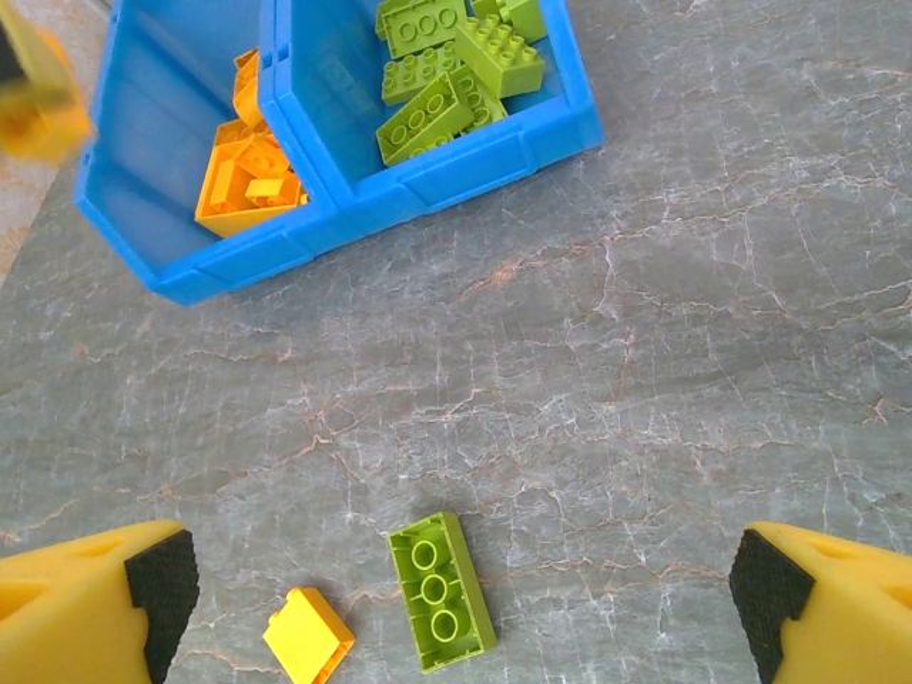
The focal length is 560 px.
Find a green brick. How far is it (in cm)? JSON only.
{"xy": [442, 590], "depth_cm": 26.6}
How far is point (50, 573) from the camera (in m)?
0.071
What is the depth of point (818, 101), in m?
0.291
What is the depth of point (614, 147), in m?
0.331
